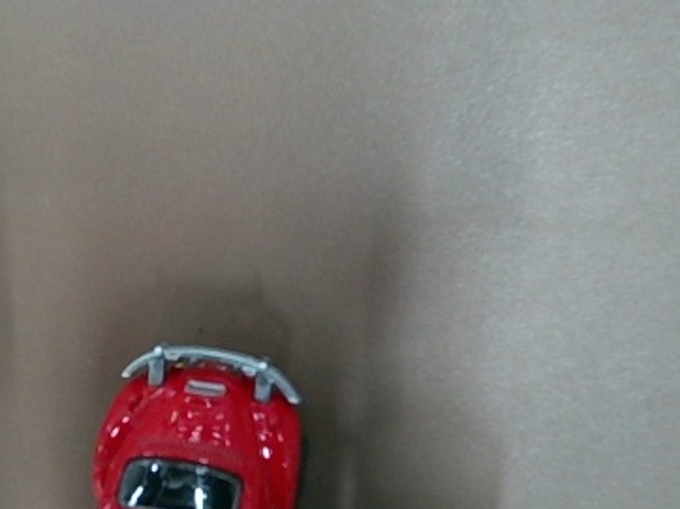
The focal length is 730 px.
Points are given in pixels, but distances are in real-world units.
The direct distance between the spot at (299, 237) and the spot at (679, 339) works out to 8.5 centimetres.
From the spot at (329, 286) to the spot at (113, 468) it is 6.2 centimetres.
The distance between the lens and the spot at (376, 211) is 16.5 centimetres.
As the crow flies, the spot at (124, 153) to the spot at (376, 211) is 5.9 centimetres.
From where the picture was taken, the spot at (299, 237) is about 16.6 centimetres away.
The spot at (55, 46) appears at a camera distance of 16.4 centimetres.
